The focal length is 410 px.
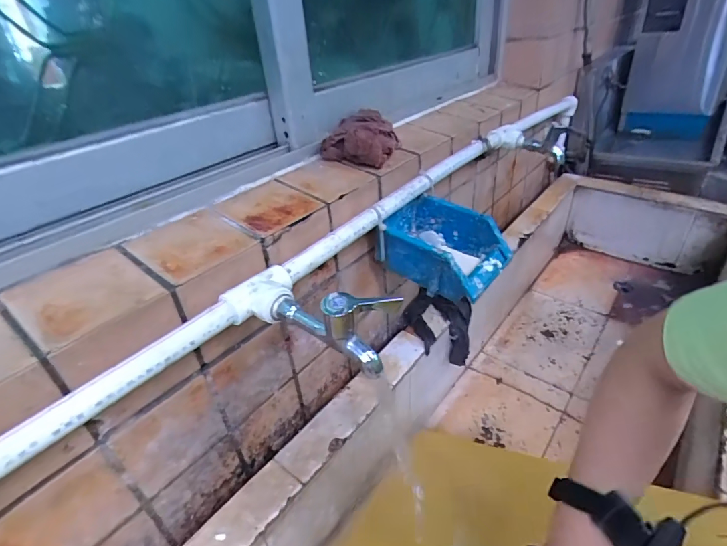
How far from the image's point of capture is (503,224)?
1032 mm

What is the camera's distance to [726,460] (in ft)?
1.60

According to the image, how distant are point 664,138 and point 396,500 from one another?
1450 mm

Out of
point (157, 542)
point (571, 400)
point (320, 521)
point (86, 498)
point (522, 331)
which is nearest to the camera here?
point (86, 498)

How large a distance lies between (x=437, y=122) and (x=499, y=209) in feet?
1.05

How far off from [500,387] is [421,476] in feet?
1.06

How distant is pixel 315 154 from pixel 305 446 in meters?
0.40

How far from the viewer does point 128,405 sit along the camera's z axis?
377 mm

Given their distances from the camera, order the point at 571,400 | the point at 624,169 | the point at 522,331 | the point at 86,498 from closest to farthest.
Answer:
the point at 86,498
the point at 571,400
the point at 522,331
the point at 624,169

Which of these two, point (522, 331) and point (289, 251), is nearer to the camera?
point (289, 251)

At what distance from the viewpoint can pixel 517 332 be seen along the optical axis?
3.127 ft

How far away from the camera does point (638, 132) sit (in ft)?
4.60

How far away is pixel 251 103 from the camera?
0.54 m

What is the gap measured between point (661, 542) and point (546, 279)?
83.7 centimetres

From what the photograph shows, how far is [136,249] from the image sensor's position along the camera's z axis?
0.41m

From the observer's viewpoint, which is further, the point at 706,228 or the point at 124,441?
the point at 706,228

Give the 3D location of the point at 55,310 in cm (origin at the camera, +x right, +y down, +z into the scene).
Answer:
(-25.7, 3.1, 34.0)

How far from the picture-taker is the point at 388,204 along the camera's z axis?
0.57m

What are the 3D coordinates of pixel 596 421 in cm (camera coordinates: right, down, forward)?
(24.4, 15.5, 42.4)

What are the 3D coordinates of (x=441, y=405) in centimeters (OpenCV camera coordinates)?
(15.2, 25.7, 78.9)

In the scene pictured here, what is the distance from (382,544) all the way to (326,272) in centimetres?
37.1

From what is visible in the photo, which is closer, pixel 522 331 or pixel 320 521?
pixel 320 521

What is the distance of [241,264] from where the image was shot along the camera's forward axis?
1.396ft
